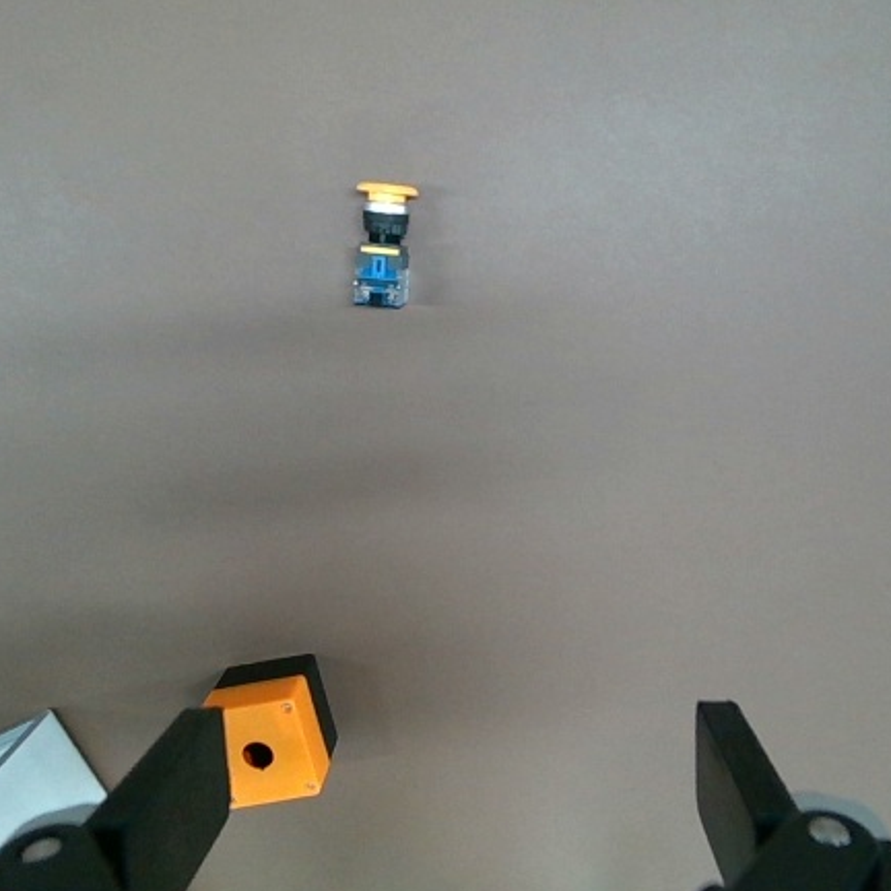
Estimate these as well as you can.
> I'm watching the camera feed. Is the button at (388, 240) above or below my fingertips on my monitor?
above
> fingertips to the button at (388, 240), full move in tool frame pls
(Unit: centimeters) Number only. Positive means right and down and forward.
(-6.6, -13.8, +36.3)
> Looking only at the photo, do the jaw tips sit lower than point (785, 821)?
no
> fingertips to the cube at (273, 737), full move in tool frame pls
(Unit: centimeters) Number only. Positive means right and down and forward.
(-15.3, +19.9, +36.9)
